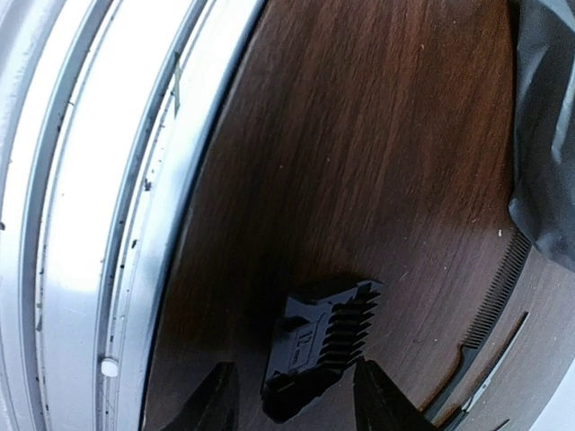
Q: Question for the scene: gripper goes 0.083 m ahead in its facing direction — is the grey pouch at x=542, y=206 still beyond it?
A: no
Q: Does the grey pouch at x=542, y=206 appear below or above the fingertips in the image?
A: The grey pouch at x=542, y=206 appears above the fingertips in the image.
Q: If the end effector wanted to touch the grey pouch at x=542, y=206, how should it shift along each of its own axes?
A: Go 12.5 cm to the right, 4.3 cm up and 4.8 cm forward.
